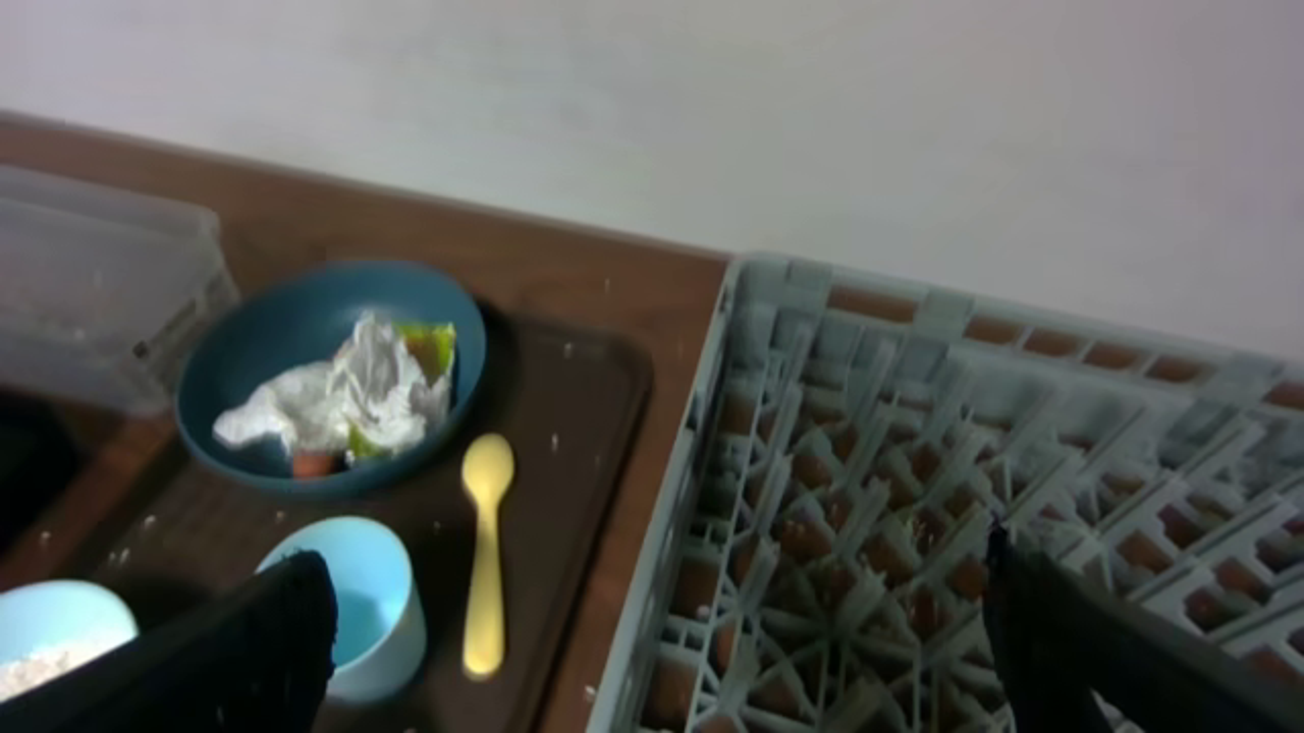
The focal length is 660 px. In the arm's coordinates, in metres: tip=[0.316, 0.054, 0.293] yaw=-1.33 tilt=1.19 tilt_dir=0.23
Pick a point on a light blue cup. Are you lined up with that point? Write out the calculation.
Light blue cup: pixel (56, 611)
Spot straight below the gripper: below the image
Offset right in the image ≈ -0.301 m
Offset up in the image ≈ 0.099 m
Image right, in the arm's axes = (cos(yaw), sin(yaw)) = (cos(-1.33), sin(-1.33)) = (0.238, -0.971)
Image up, in the arm's axes = (-sin(yaw), cos(yaw)) = (0.971, 0.238)
Move = offset right × image right + offset up × image up = -0.301 × (0.238, -0.971) + 0.099 × (0.971, 0.238) = (0.024, 0.316) m
Goal = tip + move = (0.316, 0.054) + (0.024, 0.316) = (0.340, 0.370) m
Length of the move = √(0.024² + 0.316²) = 0.317 m
Lined up (within 0.02 m)? 0.317 ≥ 0.02, so no
